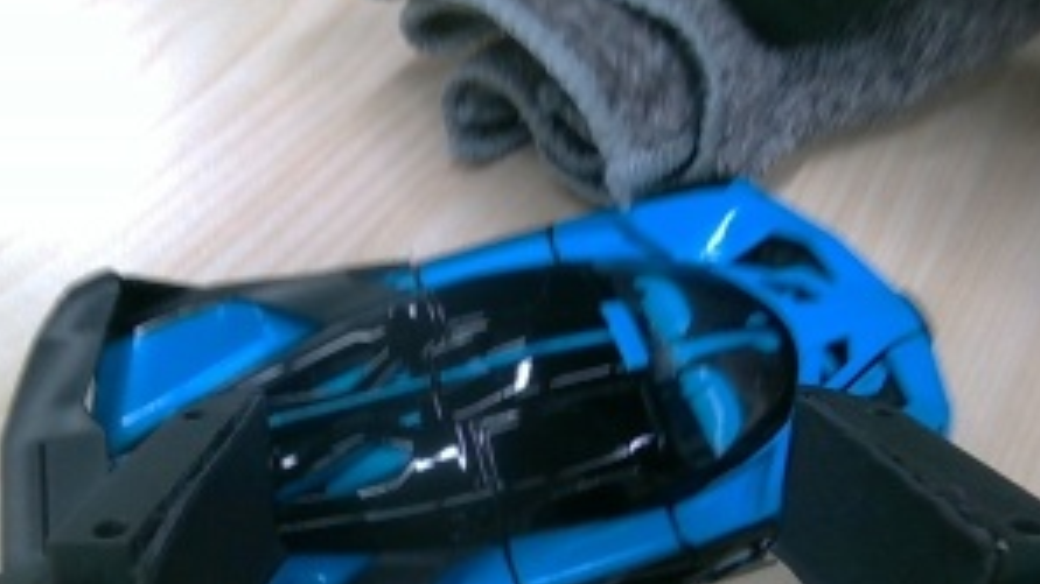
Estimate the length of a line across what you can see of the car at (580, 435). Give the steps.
Physical size: about 14.2 cm
Edges: (6, 519), (941, 383)
Size in pixels = sqrt((941 - 6)^2 + (519 - 383)^2) = 945 px
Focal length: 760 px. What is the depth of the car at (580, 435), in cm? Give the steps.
Distance = focal length * physical size / size in pixels = 760 * 14.2 / 945 = 11.4 cm
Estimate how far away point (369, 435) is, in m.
0.108
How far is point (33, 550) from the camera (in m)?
0.086
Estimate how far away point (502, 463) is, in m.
0.105
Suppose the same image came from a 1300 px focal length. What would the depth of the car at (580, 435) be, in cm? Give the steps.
Distance = focal length * physical size / size in pixels = 1300 * 14.2 / 945 = 19.5 cm
